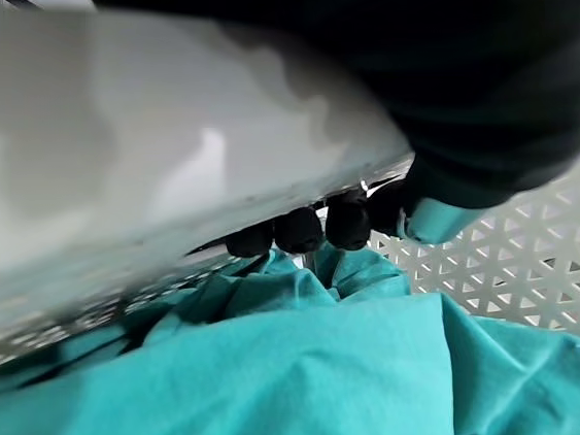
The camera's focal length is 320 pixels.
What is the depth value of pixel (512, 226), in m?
About 0.166 m.
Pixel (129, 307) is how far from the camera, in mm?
Depth: 126 mm.
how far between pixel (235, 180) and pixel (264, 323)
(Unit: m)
approx 0.056 m
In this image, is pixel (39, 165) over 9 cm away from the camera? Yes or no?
no
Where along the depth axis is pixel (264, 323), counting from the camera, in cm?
9.4 cm or so.
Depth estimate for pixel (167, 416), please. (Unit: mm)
Pixel (167, 416) sits about 79 mm away.
